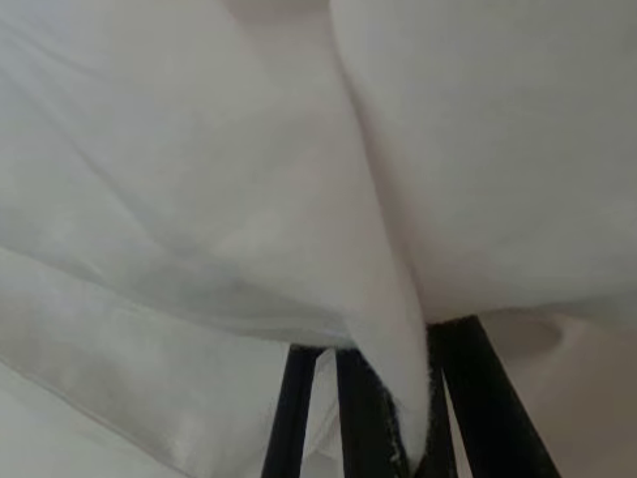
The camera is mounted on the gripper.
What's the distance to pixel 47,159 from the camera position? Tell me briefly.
The distance between the lens and pixel 47,159 is 5.9 in.
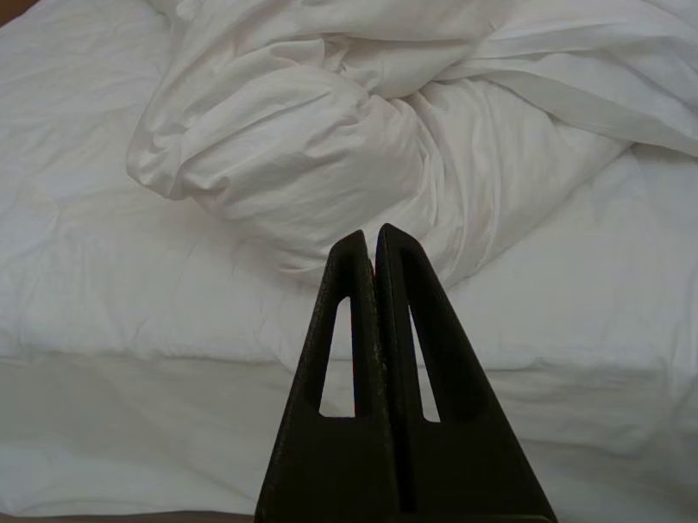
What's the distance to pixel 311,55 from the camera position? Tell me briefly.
The distance between the lens and pixel 311,55 is 15.0 in.
